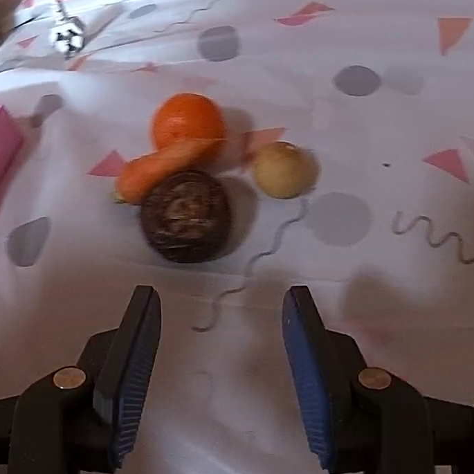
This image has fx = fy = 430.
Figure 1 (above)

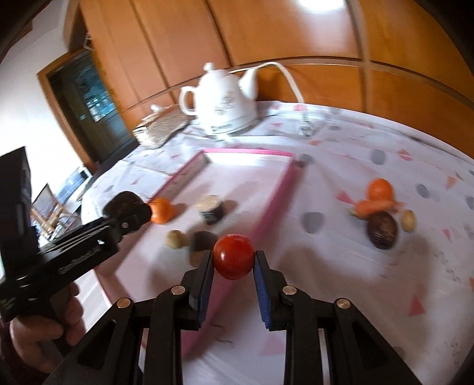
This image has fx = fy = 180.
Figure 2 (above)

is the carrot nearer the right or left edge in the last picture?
Right

